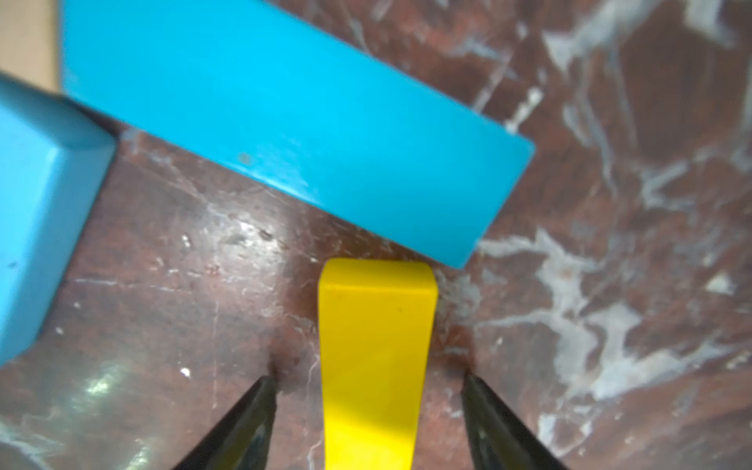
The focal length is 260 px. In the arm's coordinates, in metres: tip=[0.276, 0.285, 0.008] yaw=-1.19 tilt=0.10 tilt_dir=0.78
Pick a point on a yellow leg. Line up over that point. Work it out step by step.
Yellow leg: pixel (376, 346)
Going straight down, the gripper lands at: (370, 385)
Offset right in the picture ≈ 0.002 m
Offset up in the picture ≈ 0.029 m
Picture right, in the arm's axes = (cos(yaw), sin(yaw)) = (cos(-1.19), sin(-1.19)) = (0.372, -0.928)
Picture up, in the arm's axes = (-sin(yaw), cos(yaw)) = (0.928, 0.372)
Move = offset right × picture right + offset up × picture up = 0.002 × (0.372, -0.928) + 0.029 × (0.928, 0.372) = (0.028, 0.009) m
New position = tip + move = (0.276, 0.285) + (0.028, 0.009) = (0.304, 0.294) m
Length of the move = √(0.028² + 0.009²) = 0.029 m
Lined up already (within 0.02 m)? 0.029 ≥ 0.02, so no
